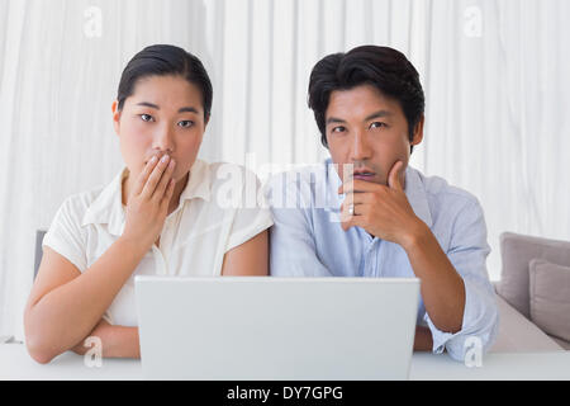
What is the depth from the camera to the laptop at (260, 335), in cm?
75.7
